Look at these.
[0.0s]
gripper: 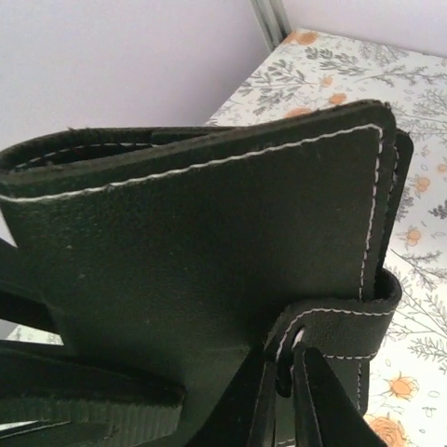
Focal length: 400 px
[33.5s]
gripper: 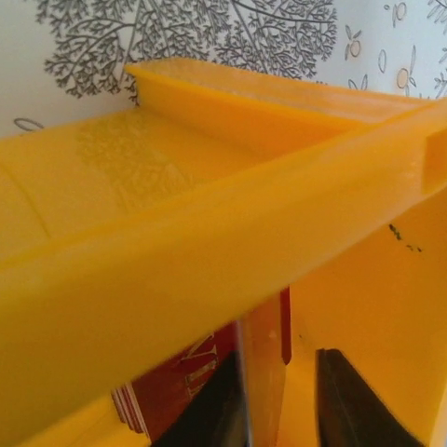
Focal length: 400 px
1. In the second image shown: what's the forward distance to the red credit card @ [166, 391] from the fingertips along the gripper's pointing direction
0.5 cm
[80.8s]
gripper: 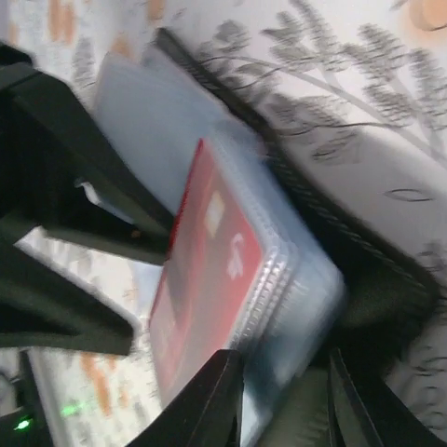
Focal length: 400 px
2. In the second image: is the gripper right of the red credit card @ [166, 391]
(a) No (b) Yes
b
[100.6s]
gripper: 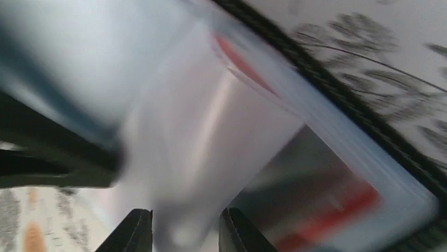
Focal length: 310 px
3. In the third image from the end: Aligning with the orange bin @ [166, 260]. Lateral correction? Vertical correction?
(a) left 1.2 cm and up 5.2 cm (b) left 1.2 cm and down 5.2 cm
a
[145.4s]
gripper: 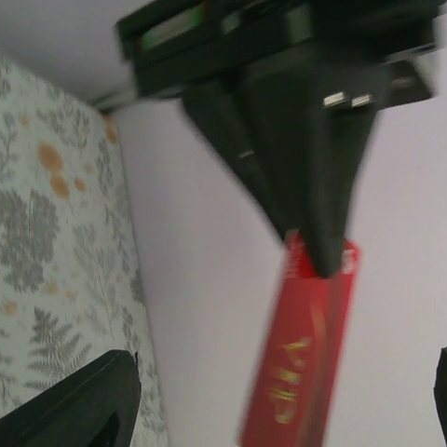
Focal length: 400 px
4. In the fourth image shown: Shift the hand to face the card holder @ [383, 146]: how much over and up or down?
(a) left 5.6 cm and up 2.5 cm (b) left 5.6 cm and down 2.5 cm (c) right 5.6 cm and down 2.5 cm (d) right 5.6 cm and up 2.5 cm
d
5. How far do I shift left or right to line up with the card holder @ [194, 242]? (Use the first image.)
Left 1.7 cm
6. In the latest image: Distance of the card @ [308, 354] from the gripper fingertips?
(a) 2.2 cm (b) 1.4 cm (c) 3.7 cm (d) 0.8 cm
c
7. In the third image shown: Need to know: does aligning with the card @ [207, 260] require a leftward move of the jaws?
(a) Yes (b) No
a
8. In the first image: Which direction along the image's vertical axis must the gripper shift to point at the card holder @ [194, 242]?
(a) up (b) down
a
